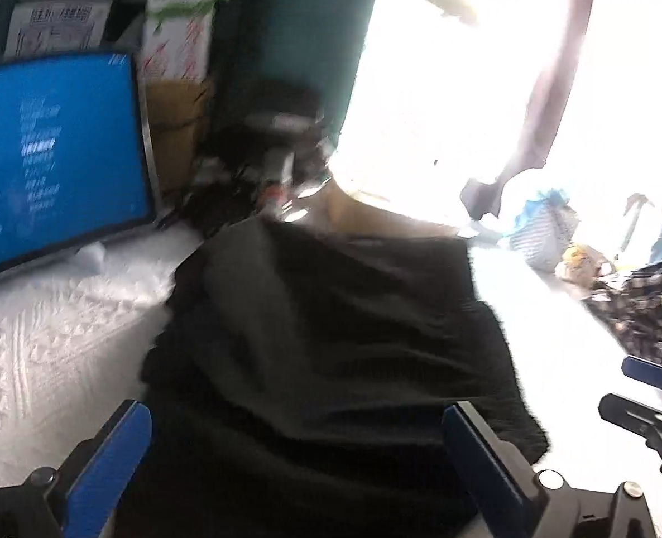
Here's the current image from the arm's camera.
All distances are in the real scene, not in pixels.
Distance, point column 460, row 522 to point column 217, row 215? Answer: 29.7 cm
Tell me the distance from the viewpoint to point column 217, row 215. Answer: 29.8 cm
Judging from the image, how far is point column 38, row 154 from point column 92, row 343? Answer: 15.3 cm
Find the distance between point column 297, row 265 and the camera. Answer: 21.0 cm
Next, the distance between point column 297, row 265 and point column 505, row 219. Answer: 46.7 cm
